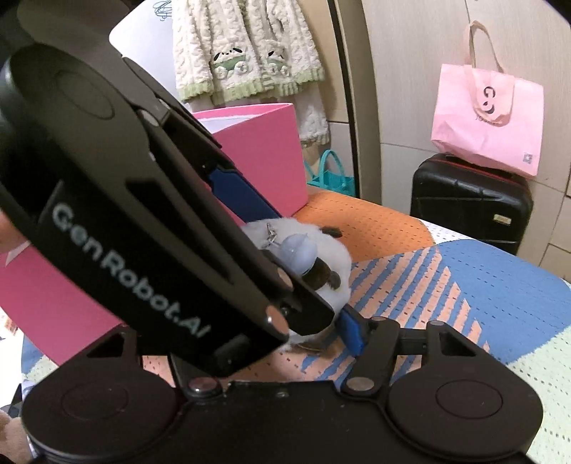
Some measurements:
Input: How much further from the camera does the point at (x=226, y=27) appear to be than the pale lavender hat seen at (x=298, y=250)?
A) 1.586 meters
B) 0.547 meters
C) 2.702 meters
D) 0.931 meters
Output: B
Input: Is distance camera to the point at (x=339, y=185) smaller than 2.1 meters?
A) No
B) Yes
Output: B
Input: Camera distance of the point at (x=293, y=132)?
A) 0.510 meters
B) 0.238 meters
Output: B
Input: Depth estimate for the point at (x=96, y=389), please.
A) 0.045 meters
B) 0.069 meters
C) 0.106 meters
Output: A
